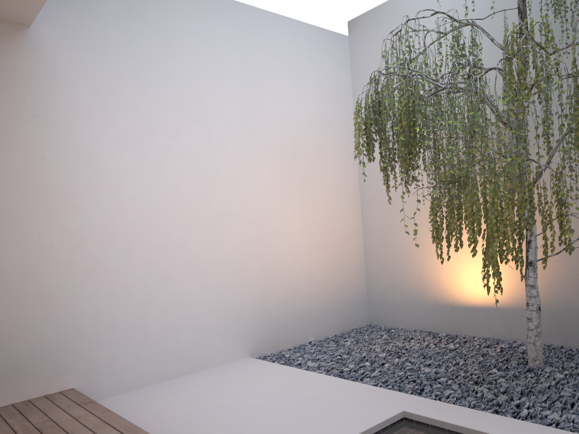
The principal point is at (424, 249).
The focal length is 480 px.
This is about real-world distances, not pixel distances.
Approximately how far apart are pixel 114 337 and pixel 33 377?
509 mm

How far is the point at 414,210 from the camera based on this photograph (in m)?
4.82

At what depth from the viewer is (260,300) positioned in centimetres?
440

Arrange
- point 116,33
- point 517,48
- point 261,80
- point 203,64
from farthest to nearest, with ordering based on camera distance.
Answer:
1. point 261,80
2. point 203,64
3. point 116,33
4. point 517,48

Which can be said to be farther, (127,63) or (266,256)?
(266,256)

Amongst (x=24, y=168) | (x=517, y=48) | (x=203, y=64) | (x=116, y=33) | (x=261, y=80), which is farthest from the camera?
(x=261, y=80)

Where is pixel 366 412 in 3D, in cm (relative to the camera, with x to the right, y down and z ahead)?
(-32, 95, 278)

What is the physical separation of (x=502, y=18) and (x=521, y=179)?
227cm

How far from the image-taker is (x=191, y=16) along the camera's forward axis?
396 centimetres

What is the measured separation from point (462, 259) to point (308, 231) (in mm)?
1595

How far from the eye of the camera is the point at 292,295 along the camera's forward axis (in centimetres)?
465

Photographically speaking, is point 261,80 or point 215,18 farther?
point 261,80

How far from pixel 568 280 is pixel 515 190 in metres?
1.75

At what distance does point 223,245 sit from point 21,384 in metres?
1.63

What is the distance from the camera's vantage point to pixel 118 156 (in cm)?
354

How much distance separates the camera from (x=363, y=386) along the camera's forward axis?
3.23 meters

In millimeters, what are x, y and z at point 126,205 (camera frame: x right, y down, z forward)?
(-2236, -329, 3576)

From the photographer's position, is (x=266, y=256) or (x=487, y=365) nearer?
(x=487, y=365)

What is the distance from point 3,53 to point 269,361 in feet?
9.28

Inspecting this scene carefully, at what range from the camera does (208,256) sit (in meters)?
4.04

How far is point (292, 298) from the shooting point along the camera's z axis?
4.66 metres

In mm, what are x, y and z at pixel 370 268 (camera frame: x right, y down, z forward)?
(-586, 213, 5323)

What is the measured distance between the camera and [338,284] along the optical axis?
5087 mm
